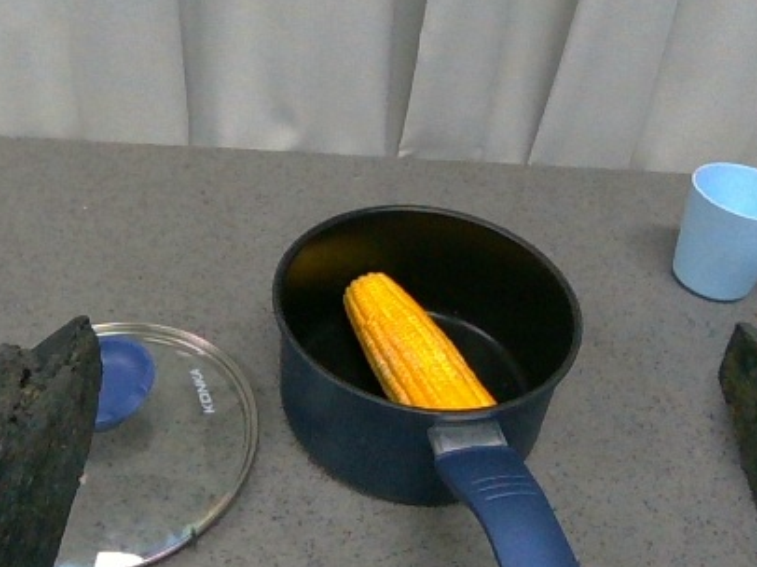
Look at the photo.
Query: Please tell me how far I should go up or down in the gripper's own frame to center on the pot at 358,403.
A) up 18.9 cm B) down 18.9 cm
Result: B)
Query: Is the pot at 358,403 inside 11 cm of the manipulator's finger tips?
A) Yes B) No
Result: B)
